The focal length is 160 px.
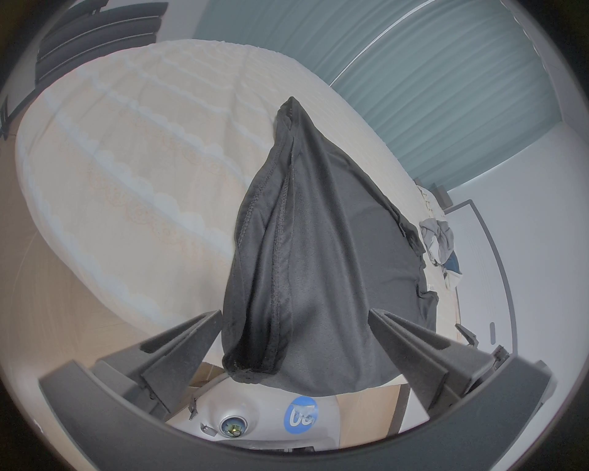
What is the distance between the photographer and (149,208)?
10.0cm

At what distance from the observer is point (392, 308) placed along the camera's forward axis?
0.248 metres

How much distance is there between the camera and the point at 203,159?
14.0cm

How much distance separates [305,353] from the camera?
13.7cm

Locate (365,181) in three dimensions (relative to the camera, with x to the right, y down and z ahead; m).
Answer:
(0.166, -0.127, 0.342)

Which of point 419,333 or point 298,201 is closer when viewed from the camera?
point 419,333

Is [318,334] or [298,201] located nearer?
[318,334]

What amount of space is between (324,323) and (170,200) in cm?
19.0

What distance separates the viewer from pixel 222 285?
0.380ft

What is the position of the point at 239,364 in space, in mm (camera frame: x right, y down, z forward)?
(-44, 105, 104)

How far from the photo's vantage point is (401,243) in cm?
36.9

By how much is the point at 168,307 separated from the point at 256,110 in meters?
0.298

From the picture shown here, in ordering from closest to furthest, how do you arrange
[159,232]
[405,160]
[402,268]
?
1. [159,232]
2. [402,268]
3. [405,160]

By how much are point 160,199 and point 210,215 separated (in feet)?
0.151

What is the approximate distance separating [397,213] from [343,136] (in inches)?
10.93

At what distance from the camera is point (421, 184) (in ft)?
4.895

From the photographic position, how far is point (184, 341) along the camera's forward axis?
5.3 centimetres

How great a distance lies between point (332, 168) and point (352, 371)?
0.325m

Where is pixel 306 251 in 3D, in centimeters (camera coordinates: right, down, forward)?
(1.4, 1.8, 17.7)

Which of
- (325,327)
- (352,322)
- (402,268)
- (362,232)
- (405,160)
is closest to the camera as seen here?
(325,327)

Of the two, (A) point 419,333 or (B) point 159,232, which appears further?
(B) point 159,232

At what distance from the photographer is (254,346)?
0.113m

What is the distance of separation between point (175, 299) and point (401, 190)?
847 millimetres
